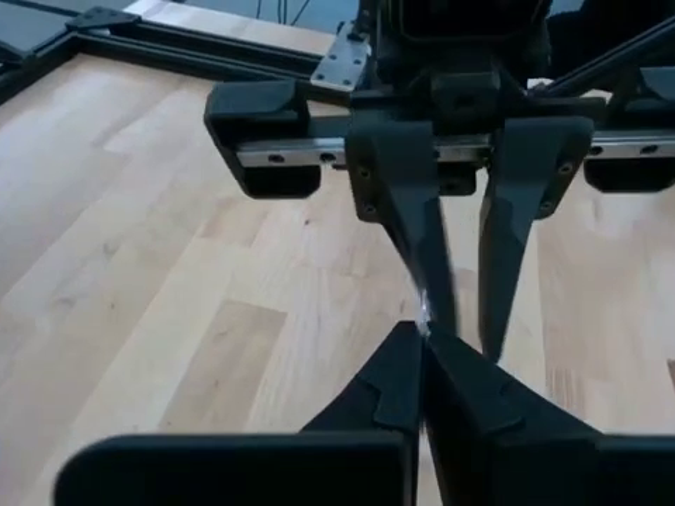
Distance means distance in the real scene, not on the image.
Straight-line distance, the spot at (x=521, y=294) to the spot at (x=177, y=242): 27.5 centimeters.
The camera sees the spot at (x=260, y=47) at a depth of 56.8 centimeters.
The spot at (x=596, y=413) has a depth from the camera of 28.6 centimeters.
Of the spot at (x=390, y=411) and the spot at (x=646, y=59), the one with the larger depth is the spot at (x=646, y=59).
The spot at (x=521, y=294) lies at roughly 35.2 centimeters from the camera.
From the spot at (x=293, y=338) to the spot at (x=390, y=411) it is 25.7 centimeters.
